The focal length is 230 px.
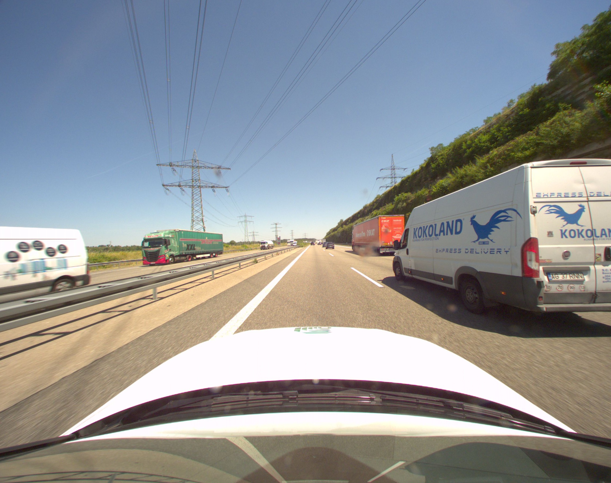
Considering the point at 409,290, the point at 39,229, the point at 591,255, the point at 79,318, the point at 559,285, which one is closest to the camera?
the point at 591,255

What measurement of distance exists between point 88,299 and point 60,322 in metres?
1.46

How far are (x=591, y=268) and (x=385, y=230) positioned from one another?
1917cm

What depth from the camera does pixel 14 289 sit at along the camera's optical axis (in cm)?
655

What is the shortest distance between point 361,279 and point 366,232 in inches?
753

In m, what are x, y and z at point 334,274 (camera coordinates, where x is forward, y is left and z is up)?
(10.84, -1.16, -1.59)

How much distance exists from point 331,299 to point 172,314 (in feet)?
12.3

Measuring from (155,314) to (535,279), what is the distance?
7088mm

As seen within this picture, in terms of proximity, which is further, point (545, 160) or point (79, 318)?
point (79, 318)

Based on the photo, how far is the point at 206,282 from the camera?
9513mm

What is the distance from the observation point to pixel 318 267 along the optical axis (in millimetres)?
14241

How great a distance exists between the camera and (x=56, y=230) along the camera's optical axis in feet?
26.4

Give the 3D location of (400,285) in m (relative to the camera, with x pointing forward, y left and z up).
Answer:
(7.75, -3.06, -1.52)

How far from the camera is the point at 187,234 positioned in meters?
29.6

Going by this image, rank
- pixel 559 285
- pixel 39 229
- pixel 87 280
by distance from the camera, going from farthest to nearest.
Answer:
1. pixel 87 280
2. pixel 39 229
3. pixel 559 285

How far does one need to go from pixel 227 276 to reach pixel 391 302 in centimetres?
817

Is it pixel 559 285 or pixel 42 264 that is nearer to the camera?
pixel 559 285

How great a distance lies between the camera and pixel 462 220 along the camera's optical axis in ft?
16.4

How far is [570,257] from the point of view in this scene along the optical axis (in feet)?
9.50

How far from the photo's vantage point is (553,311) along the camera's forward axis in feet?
10.2

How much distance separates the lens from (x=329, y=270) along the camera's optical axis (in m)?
12.3

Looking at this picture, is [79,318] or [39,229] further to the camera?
[39,229]

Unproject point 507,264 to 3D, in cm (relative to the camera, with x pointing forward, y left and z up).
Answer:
(383, -331, -40)
